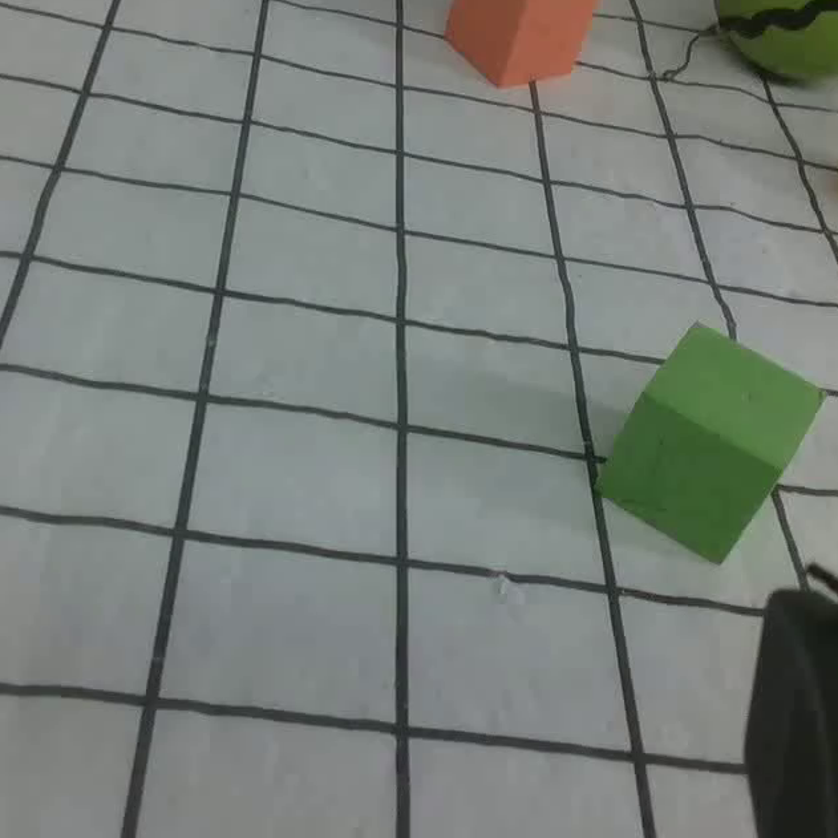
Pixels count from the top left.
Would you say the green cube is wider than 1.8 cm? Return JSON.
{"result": true}
